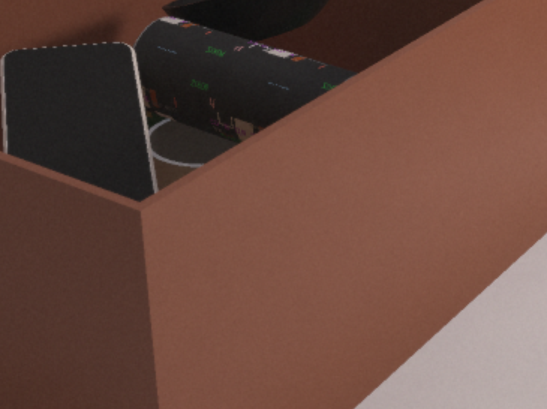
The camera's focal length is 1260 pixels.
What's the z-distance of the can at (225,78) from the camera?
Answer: It's 63.9 cm away.
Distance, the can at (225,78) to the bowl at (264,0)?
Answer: Roughly 5.9 cm in a straight line.
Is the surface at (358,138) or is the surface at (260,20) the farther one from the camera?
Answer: That's the surface at (260,20).
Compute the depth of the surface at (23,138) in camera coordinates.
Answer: I'd say 61.0 cm.
